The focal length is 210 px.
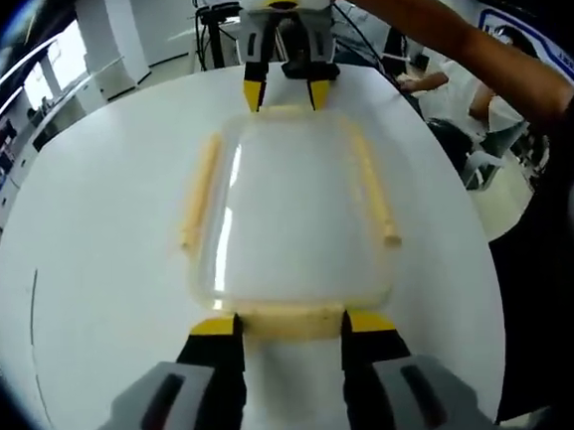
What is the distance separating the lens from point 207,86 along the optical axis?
0.29 metres

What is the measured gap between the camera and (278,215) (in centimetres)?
15.6

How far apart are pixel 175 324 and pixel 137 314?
0.04 meters

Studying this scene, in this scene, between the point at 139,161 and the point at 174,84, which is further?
the point at 174,84

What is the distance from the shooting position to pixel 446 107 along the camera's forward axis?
49.9cm

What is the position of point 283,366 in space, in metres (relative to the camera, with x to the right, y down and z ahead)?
(-0.003, 0.092, 0.103)

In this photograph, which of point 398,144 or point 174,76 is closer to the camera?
point 398,144

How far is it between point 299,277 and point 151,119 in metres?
0.31

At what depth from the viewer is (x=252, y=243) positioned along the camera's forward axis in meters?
0.14

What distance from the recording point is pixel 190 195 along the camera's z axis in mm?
167

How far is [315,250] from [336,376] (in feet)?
0.29

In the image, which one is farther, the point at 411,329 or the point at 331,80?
the point at 331,80

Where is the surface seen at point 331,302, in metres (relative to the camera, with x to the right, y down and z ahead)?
(0.028, 0.055, 0.123)

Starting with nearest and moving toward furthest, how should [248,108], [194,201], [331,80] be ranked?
[194,201]
[248,108]
[331,80]

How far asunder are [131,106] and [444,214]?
53.5cm

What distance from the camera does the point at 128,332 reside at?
0.353 feet

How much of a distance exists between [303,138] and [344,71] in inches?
9.49

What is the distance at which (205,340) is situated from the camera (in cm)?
7.6

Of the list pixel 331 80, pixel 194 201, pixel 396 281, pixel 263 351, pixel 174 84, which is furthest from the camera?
pixel 174 84

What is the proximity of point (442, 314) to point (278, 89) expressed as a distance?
328mm

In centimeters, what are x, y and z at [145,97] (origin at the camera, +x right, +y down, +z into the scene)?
(-29.3, -24.3, 31.0)

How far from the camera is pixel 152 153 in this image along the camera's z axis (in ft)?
0.68

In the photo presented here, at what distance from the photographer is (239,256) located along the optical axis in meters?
0.14
